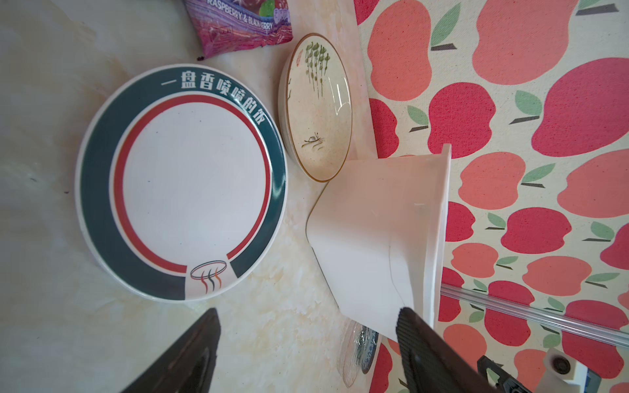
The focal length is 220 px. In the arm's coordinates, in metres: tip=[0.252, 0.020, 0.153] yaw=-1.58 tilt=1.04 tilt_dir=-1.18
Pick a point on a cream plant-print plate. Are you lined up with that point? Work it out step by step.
Cream plant-print plate: at (315, 100)
Spot straight below the gripper: (163, 251)
Error right in the image ≈ 0.215 m
Error up in the image ≈ 0.147 m
Image right, in the arm's axes = (cos(yaw), sin(yaw)) = (cos(-1.58), sin(-1.58)) = (-0.009, -1.000)
Image up, in the arm's axes = (-sin(yaw), cos(yaw)) = (1.000, -0.009)
Move = error right × image right + error up × image up = 0.215 × (-0.009, -1.000) + 0.147 × (1.000, -0.009) = (0.145, -0.216) m
Goal = tip + move = (0.252, 0.020) + (0.145, -0.216) = (0.397, -0.196) m
Distance to move = √(0.145² + (-0.216)²) = 0.260 m
Lined up (within 0.02 m)? 0.260 ≥ 0.02, so no
